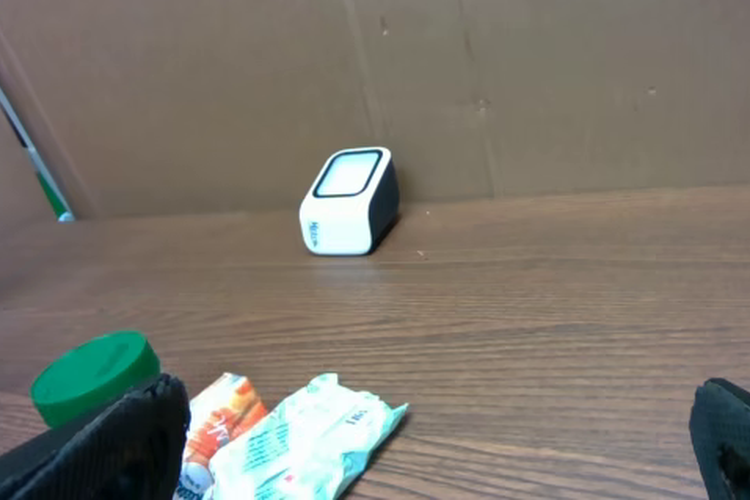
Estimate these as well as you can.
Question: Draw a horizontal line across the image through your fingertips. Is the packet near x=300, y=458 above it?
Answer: no

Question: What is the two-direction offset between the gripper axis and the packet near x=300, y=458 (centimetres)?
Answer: left 8.9; down 18.3

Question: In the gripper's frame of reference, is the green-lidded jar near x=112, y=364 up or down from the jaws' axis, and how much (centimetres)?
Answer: down 14.4

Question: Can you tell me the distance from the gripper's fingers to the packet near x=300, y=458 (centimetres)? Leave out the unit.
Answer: 24.6

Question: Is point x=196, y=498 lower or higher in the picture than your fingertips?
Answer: lower

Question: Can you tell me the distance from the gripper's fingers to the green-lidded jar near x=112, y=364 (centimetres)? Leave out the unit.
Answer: 31.1

